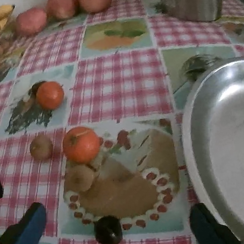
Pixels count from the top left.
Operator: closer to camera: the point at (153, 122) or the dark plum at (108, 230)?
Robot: The dark plum at (108, 230)
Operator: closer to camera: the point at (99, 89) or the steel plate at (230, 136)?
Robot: The steel plate at (230, 136)
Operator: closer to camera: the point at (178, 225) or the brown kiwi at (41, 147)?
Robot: The point at (178, 225)
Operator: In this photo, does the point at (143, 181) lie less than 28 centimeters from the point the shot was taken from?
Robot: Yes
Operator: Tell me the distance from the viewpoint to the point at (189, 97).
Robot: 17.8 centimeters
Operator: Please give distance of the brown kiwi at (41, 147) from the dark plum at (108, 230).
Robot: 10.9 centimeters
